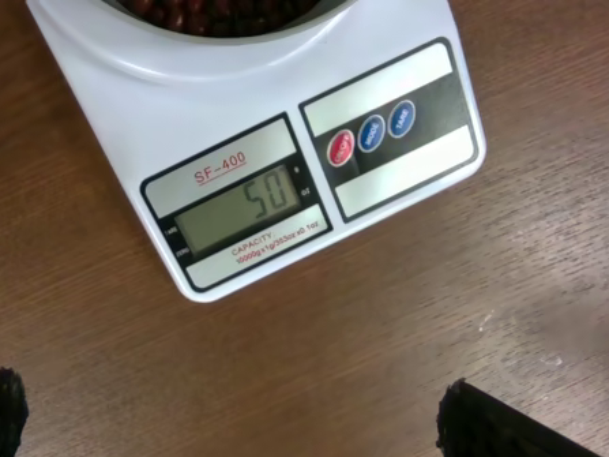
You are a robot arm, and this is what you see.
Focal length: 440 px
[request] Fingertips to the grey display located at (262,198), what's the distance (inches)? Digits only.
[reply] 4.3
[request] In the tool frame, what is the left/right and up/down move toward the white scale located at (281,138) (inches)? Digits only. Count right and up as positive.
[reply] (0.7, 1.3)
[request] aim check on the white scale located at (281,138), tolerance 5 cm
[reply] yes
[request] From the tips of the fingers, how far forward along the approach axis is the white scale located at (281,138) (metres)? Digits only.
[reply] 0.113
